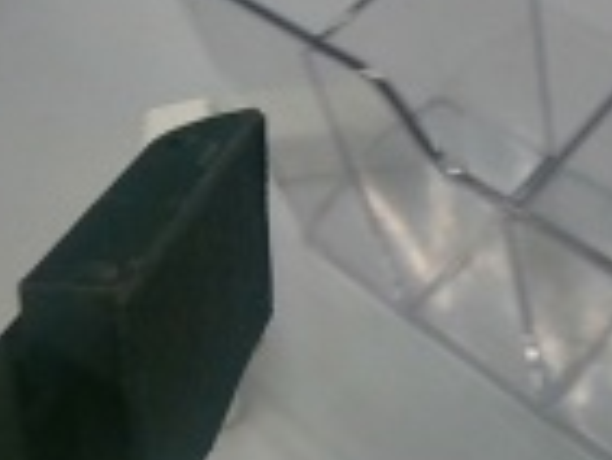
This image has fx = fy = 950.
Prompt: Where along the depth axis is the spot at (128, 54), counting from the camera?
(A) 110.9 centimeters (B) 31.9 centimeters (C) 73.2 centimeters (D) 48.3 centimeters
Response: (B) 31.9 centimeters

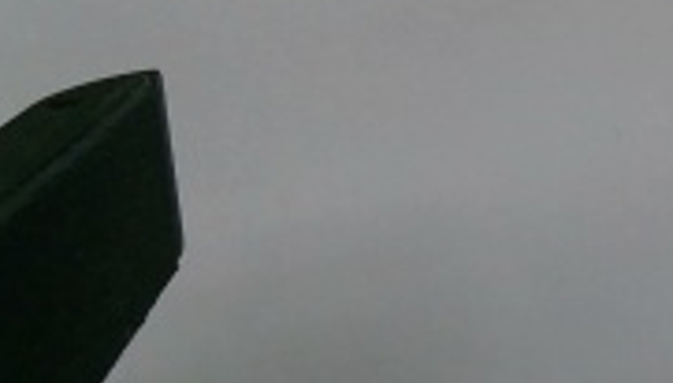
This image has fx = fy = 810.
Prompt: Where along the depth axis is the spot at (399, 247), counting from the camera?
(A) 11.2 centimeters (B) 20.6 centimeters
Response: (B) 20.6 centimeters

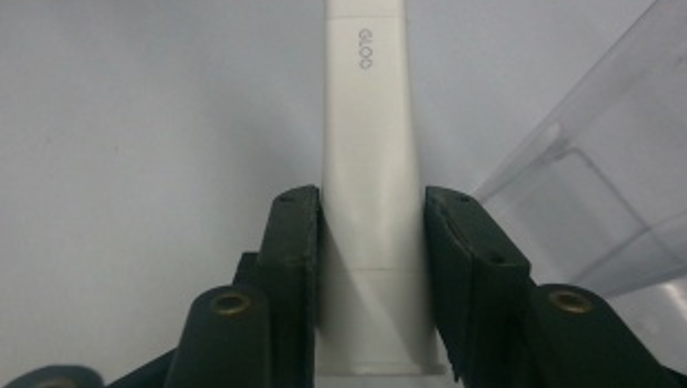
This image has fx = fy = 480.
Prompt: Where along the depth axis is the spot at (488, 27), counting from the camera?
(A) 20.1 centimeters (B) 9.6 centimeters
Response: (A) 20.1 centimeters

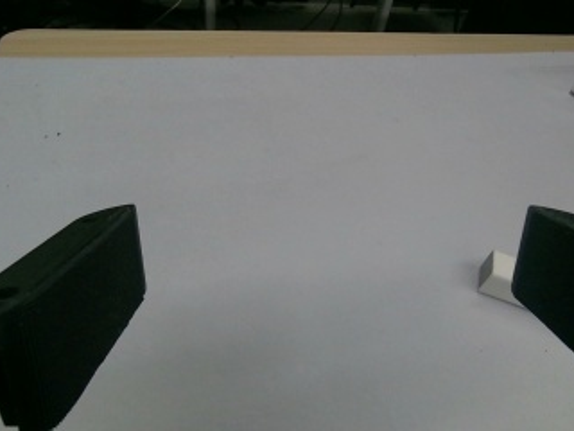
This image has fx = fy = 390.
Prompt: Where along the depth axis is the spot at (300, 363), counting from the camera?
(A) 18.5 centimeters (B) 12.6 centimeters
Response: (A) 18.5 centimeters

